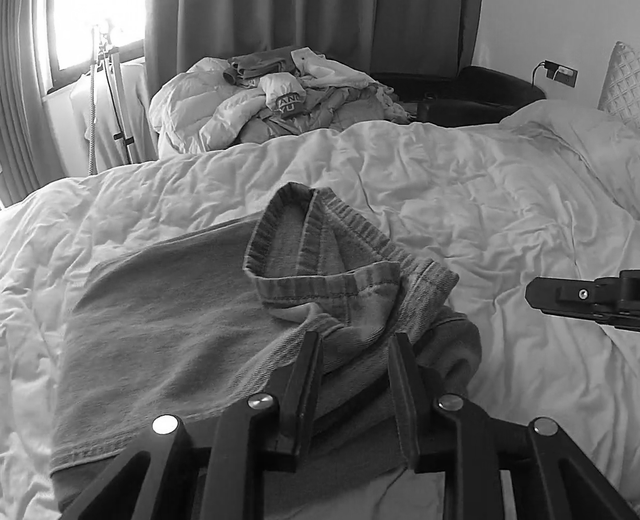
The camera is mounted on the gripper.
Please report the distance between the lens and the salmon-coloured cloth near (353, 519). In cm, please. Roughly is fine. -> 16cm
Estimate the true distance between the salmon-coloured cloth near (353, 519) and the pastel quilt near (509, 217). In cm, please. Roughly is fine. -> 48cm
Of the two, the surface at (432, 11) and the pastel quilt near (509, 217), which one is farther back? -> the surface at (432, 11)
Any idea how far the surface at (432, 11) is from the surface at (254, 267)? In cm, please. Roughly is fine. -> 178cm
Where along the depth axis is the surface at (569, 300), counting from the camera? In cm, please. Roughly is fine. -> 13cm
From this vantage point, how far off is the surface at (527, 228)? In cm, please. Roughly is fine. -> 42cm
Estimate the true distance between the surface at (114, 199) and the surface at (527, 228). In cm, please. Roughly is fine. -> 67cm
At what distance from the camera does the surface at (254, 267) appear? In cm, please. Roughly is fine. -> 25cm
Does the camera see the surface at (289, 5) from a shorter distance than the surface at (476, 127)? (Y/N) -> N
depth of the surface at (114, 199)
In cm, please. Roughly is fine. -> 45cm
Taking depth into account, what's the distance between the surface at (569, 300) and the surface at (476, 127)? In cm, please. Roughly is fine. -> 80cm
